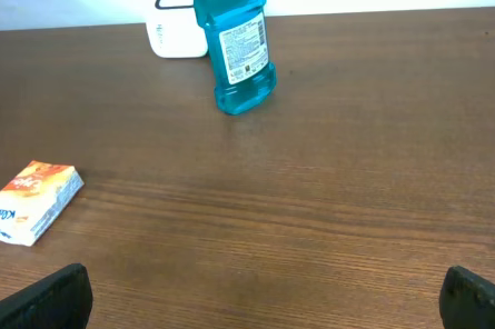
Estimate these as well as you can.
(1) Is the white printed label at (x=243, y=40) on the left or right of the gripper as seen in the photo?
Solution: Left, I think.
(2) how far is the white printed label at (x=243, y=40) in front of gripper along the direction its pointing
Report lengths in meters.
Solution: Approx. 0.302 m.
